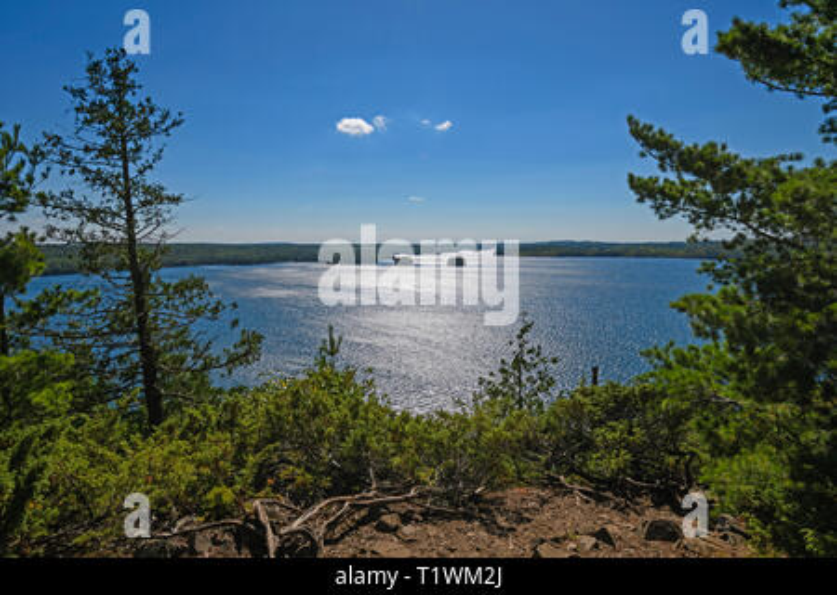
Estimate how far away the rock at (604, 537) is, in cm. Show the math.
Opposite edges: (589, 534), (616, 543)
True size ≈ 36.7 cm
Size in pixels = √((616 − 589)² + (543 − 534)²) = 28 px
Focal length ≈ 410 px
Depth = focal length × true size ÷ size in pixels = 410 × 36.7 ÷ 28 = 537.4 cm
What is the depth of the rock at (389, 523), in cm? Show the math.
Opposite edges: (376, 523), (402, 523)
True size ≈ 33.5 cm
Size in pixels = 402 − 376 = 26 px
Depth = focal length × true size ÷ size in pixels = 410 × 33.5 ÷ 26 = 528.3 cm
